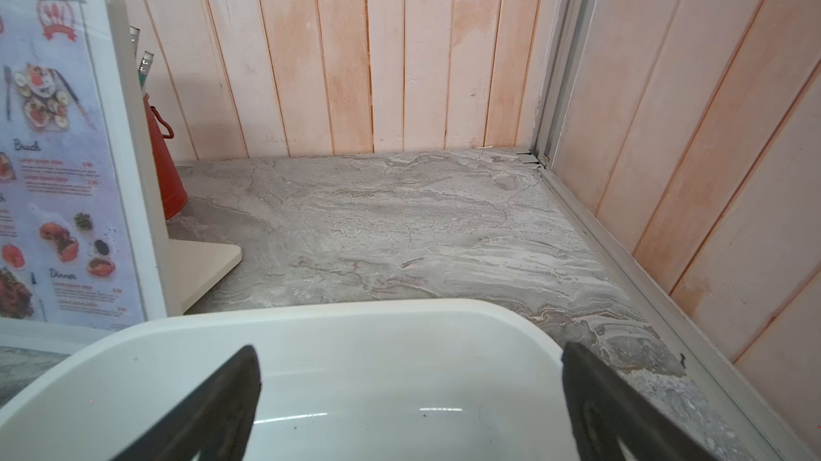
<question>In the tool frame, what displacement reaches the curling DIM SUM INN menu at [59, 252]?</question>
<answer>237mm to the left, 41mm down, 101mm forward</answer>
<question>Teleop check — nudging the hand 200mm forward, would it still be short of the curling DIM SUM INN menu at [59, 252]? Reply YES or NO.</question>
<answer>NO</answer>
